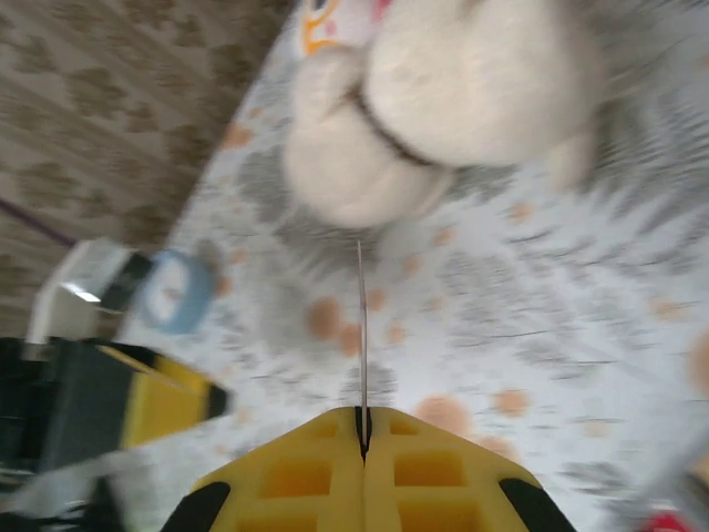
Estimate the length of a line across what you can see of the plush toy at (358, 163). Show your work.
Actual size ≈ 12.5 cm
Edge pixels: (295, 76), (399, 218)
Size in the image = √((399 - 295)² + (218 - 76)²) = 176 px
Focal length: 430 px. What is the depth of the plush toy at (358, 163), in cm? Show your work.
Distance from the camera = focal length · actual size / size in the image = 430 · 12.5 / 176 = 30.5 cm
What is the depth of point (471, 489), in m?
0.060
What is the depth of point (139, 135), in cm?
62.7
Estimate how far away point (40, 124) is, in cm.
55.1
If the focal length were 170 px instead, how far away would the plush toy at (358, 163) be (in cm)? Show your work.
Distance from the camera = focal length · actual size / size in the image = 170 · 12.5 / 176 = 12.1 cm
